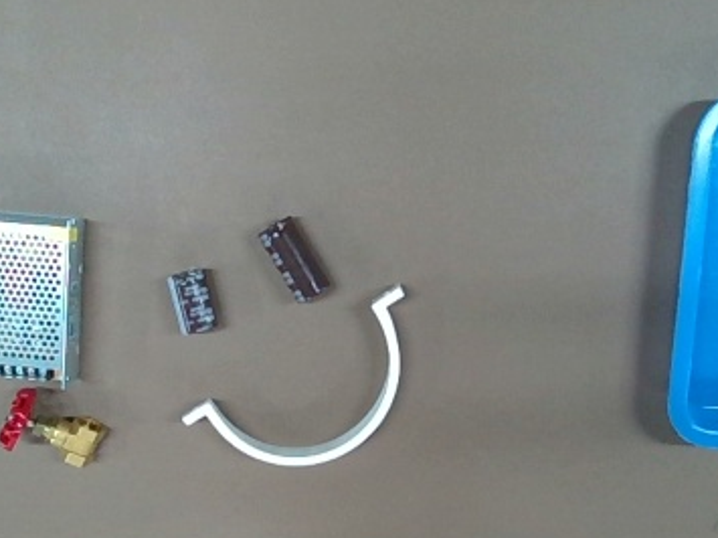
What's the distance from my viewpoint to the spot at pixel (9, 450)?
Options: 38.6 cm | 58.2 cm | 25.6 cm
58.2 cm
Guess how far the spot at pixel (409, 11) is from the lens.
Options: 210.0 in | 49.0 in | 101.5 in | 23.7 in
23.7 in
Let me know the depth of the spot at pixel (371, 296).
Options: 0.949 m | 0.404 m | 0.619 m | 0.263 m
0.619 m
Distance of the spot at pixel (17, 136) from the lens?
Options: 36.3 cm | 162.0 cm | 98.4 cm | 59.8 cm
59.8 cm
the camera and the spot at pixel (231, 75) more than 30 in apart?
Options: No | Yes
No
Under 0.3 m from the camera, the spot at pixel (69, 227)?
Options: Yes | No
No
